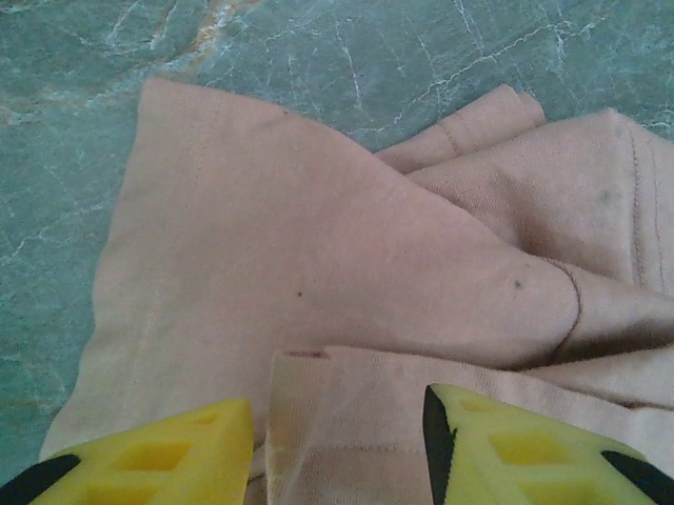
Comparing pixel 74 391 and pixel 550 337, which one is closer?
pixel 550 337

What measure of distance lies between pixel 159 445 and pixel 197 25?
0.421ft

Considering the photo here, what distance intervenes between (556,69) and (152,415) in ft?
0.62

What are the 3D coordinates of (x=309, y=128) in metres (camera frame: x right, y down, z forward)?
(-0.007, -0.040, 0.132)

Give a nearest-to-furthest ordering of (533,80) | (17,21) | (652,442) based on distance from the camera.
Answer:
1. (652,442)
2. (17,21)
3. (533,80)

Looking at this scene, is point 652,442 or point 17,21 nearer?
point 652,442

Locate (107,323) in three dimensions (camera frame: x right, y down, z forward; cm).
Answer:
(-7.8, 2.4, 14.4)

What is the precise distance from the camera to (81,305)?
5.70 inches

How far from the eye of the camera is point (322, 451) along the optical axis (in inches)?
4.56

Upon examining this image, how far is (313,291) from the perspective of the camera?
126 mm

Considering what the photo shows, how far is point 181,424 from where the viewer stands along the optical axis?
0.248 feet

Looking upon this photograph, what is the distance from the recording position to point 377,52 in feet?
0.48

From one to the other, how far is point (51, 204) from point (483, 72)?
0.16 metres

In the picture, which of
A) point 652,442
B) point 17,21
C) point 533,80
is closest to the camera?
point 652,442

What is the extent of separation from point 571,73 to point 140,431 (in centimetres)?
17.9

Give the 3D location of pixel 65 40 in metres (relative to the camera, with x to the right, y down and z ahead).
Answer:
(-0.086, -0.069, 0.132)

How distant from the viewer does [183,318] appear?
13.8cm

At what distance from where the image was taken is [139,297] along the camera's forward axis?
5.58 inches

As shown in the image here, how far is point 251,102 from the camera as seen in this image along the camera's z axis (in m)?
0.14

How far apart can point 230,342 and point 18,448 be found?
93 millimetres

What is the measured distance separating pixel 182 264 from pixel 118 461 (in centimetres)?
8.2

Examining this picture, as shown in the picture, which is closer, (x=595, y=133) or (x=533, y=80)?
(x=595, y=133)

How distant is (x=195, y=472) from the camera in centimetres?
6.1
